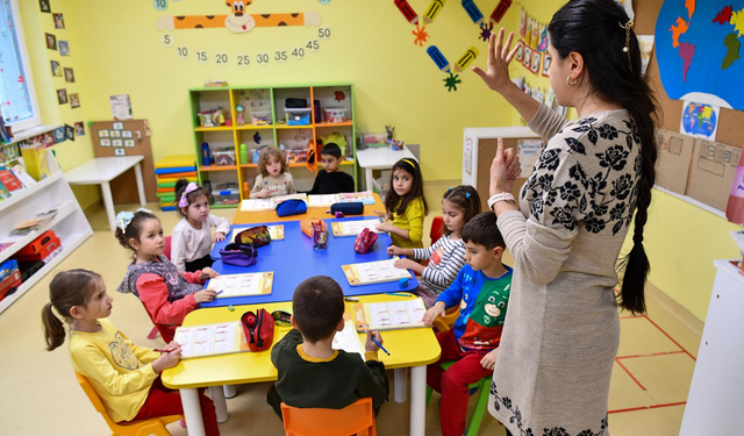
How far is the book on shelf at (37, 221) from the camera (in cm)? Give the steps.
Endpoints: (11, 235), (58, 210)
Physical span ≈ 43.4 cm
Span in the image = √((58 − 11)² + (235 − 210)²) = 53 px
Focal length ≈ 520 px
Depth = focal length × physical span / span in the image = 520 × 43.4 / 53 = 425.8 cm
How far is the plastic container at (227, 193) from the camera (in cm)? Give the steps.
Endpoints: (210, 193), (240, 193)
Physical span ≈ 34.9 cm
Span in the image = 240 − 210 = 30 px
Depth = focal length × physical span / span in the image = 520 × 34.9 / 30 = 604.9 cm
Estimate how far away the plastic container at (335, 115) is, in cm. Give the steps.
Endpoints: (324, 115), (349, 114)
Physical span ≈ 29.0 cm
Span in the image = √((349 − 324)² + (115 − 114)²) = 25 px
Depth = focal length × physical span / span in the image = 520 × 29.0 / 25 = 603.2 cm
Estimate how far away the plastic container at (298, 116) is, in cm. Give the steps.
Endpoints: (285, 116), (310, 116)
Physical span ≈ 29.6 cm
Span in the image = 310 − 285 = 25 px
Depth = focal length × physical span / span in the image = 520 × 29.6 / 25 = 615.7 cm
